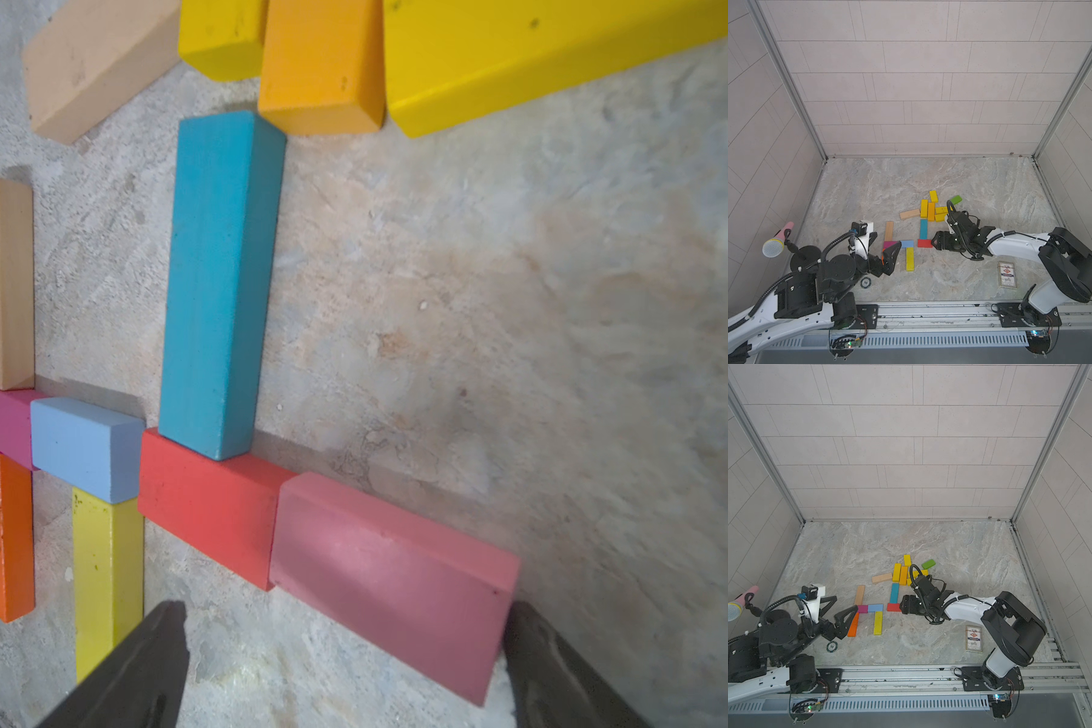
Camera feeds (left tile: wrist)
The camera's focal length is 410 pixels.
**What's the hand-relative offset to the teal block seen at <220, 282>?
(A) left: 0.035 m, then down: 0.060 m, then forward: 0.053 m (B) right: 0.035 m, then down: 0.060 m, then forward: 0.053 m (C) left: 0.035 m, then up: 0.060 m, then forward: 0.053 m (D) right: 0.035 m, then up: 0.060 m, then forward: 0.053 m**
(C) left: 0.035 m, then up: 0.060 m, then forward: 0.053 m

**Determine the left-right offset of the red block seen at <212, 504> from the fingertips.
(A) right: 0.040 m (B) left: 0.040 m**
(B) left: 0.040 m

**How far above or below the gripper's pointing line does the pink block seen at <390, 585> sit in the in-hand camera, in meters?**
Up: 0.005 m

**How far ahead of the fingertips, along the approach axis, is the red block seen at <212, 504>?
(A) 0.004 m (B) 0.008 m (C) 0.034 m (D) 0.016 m**
(C) 0.034 m

**Should the TCP slide left or right to align with the pink block seen at <390, 585>?
(A) left (B) right**
(B) right

